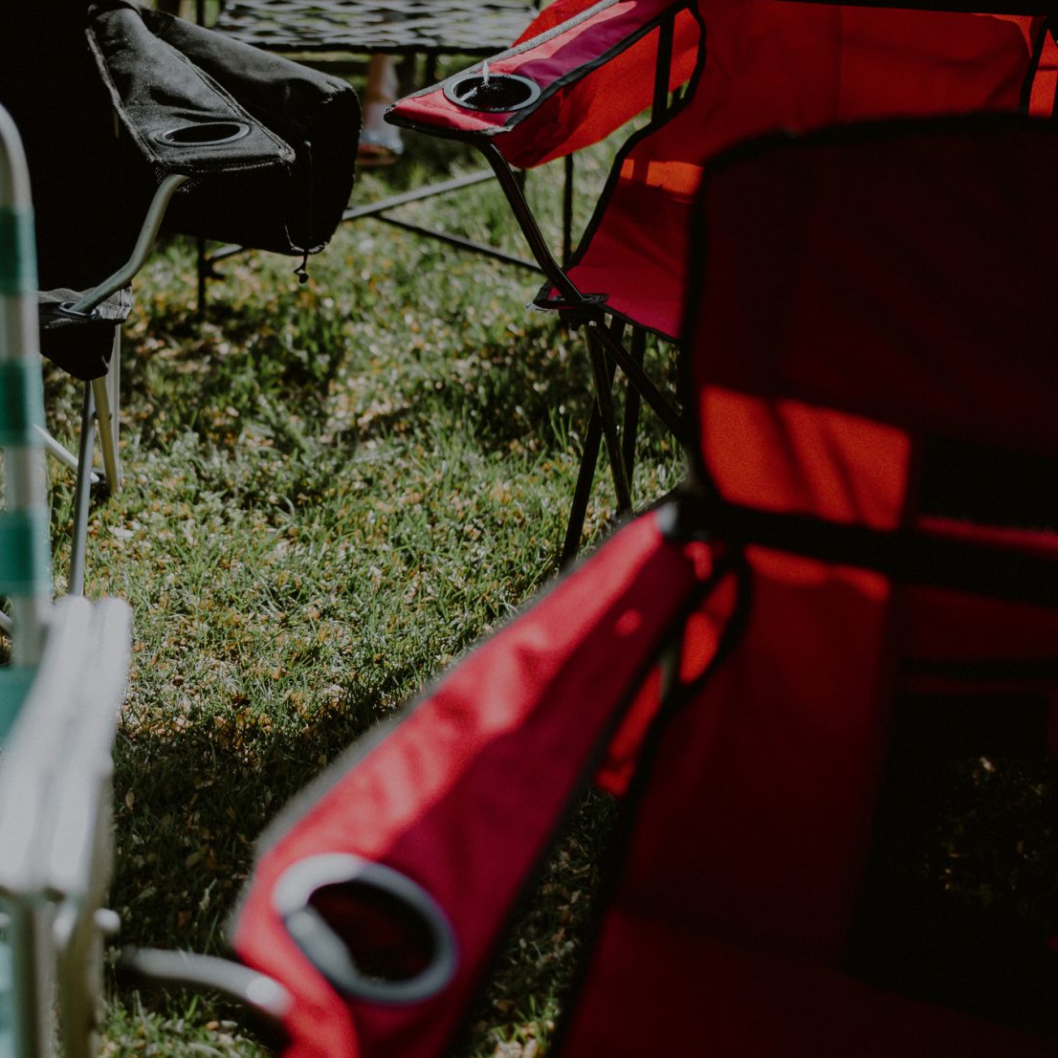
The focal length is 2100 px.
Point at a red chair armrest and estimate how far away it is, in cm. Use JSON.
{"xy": [569, 71], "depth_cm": 187.1}
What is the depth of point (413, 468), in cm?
231.5
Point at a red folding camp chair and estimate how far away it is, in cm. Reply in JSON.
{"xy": [802, 17], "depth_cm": 206.6}
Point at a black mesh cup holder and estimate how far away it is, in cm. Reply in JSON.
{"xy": [367, 927], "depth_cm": 123.2}
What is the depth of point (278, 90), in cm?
188.9
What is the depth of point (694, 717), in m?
1.382
